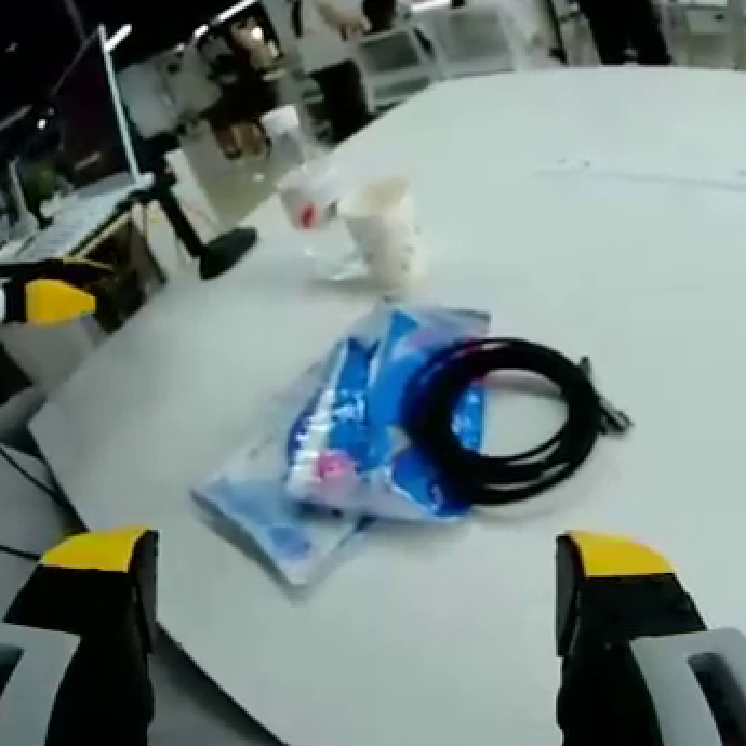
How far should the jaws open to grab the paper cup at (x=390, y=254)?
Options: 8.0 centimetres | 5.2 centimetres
5.2 centimetres
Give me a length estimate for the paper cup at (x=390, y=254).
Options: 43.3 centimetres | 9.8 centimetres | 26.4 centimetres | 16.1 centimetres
9.8 centimetres
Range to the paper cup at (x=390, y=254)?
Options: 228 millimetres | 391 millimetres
391 millimetres
